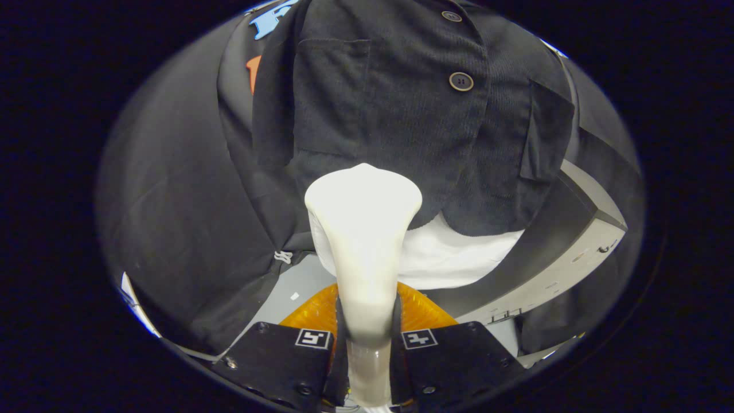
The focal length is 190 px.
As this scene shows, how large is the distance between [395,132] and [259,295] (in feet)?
4.44

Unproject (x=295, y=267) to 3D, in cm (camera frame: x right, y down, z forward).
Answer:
(-56.1, 49.0, 120.9)

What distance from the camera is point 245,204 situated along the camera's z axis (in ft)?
2.62

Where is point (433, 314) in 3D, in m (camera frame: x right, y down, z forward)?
(0.035, 0.070, 0.086)

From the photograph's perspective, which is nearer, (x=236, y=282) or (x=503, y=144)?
(x=503, y=144)

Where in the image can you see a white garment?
[446, 257]

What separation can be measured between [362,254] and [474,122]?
0.544 ft

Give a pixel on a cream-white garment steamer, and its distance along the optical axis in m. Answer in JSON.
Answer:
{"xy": [364, 229], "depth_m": 0.123}

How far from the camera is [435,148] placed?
0.16m

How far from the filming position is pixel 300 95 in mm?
152

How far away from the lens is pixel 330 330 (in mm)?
73

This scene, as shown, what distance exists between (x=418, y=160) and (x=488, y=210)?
108 millimetres

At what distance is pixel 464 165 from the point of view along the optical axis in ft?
0.54

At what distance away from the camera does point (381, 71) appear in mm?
121

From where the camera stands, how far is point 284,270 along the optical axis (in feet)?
3.78

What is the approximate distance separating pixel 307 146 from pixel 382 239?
0.15 metres

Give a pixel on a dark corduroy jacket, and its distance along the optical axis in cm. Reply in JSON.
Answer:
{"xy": [401, 115], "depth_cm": 14.7}

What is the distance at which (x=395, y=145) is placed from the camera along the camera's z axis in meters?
0.17

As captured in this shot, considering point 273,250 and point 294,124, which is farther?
point 273,250

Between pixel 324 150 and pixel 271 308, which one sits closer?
pixel 324 150

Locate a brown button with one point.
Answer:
(461,81)
